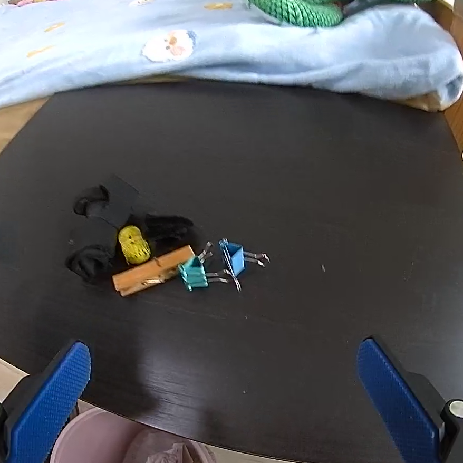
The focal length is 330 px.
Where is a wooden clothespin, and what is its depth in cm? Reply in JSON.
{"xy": [151, 271], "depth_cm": 22.4}
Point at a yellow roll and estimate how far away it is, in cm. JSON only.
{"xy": [133, 244], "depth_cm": 23.6}
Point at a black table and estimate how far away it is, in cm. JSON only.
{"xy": [327, 173], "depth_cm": 27.5}
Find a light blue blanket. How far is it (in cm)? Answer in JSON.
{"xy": [169, 46], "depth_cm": 39.5}
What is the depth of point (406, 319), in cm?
19.3
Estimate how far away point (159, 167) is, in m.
0.30
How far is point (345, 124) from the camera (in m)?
0.31
